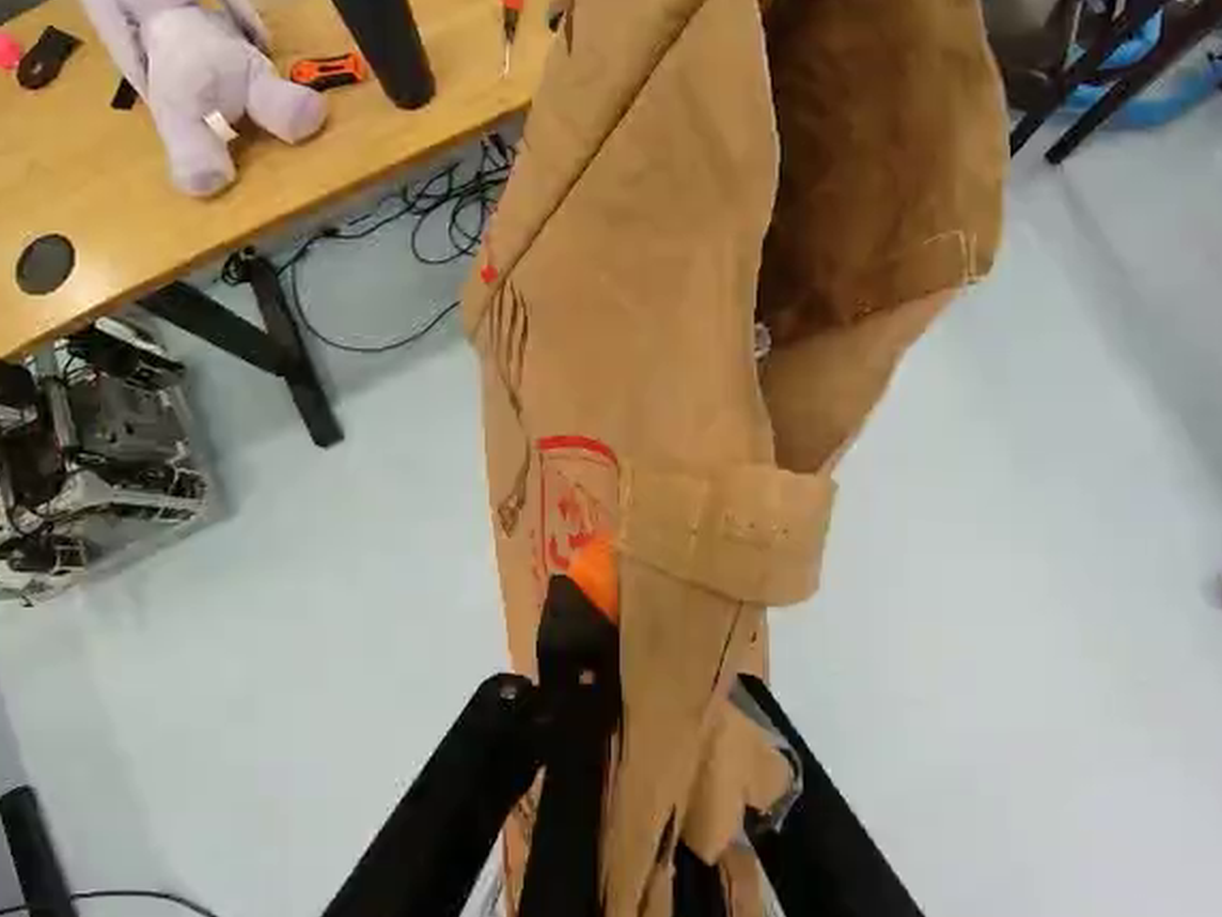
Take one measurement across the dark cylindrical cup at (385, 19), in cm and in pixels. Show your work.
Real size: about 7.6 cm
Edge pixels: (353, 36), (408, 8)
Size in pixels = sqrt((408 - 353)^2 + (36 - 8)^2) = 62 px
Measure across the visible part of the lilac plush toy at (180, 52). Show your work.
Real size: about 18.8 cm
Edge pixels: (129, 83), (254, 8)
Size in pixels = sqrt((254 - 129)^2 + (83 - 8)^2) = 146 px
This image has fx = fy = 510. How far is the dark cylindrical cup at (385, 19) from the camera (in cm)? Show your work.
Depth = focal length * real size / size in pixels = 510 * 7.6 / 62 = 62.5 cm
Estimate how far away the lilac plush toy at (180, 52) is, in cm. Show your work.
Depth = focal length * real size / size in pixels = 510 * 18.8 / 146 = 65.7 cm
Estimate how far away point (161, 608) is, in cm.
129.1
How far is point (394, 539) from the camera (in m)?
1.31
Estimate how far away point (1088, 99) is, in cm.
133.2
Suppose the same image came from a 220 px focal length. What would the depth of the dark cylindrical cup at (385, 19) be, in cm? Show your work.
Depth = focal length * real size / size in pixels = 220 * 7.6 / 62 = 27.0 cm
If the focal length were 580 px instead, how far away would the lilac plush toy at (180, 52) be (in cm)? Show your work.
Depth = focal length * real size / size in pixels = 580 * 18.8 / 146 = 74.7 cm
